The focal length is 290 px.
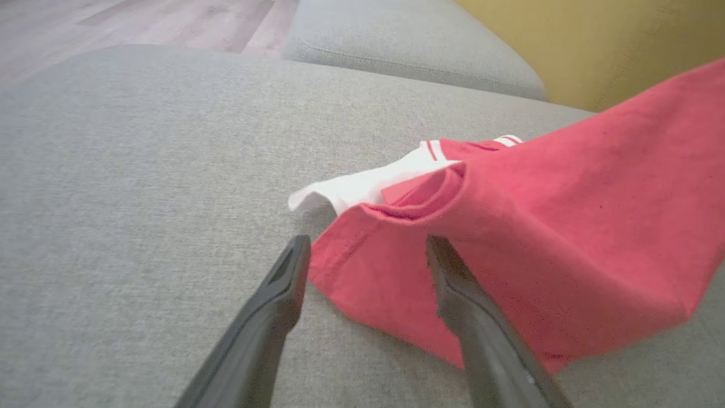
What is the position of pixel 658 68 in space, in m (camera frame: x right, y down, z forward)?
(0.541, -0.250, 0.509)

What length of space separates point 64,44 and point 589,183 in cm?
168.2

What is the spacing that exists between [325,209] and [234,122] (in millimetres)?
114

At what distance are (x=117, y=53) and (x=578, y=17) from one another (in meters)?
0.817

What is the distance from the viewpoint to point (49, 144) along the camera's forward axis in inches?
7.62

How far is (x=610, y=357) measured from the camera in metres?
0.149

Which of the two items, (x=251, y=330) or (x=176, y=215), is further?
(x=176, y=215)

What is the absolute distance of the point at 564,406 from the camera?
1.99 inches

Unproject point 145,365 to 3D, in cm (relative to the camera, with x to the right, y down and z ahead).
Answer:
(-9.0, 6.7, 11.7)

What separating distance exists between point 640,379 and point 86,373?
10.44 inches

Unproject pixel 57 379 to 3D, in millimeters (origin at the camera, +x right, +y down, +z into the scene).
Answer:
(-122, 70, 108)

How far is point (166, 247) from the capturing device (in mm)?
151

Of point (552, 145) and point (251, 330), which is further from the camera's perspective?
point (552, 145)

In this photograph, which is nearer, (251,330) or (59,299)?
(251,330)

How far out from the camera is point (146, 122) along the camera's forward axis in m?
0.220

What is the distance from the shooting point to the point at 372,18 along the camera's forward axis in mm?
614

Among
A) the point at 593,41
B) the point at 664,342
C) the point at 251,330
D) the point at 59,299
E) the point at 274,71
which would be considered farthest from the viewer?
the point at 593,41

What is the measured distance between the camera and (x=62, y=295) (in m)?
0.127

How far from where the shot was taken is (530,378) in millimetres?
55

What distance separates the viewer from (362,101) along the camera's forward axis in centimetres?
29.6

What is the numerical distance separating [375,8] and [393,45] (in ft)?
0.585

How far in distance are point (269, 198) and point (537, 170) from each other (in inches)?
6.25

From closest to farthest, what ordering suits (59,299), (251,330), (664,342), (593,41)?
(251,330) → (59,299) → (664,342) → (593,41)
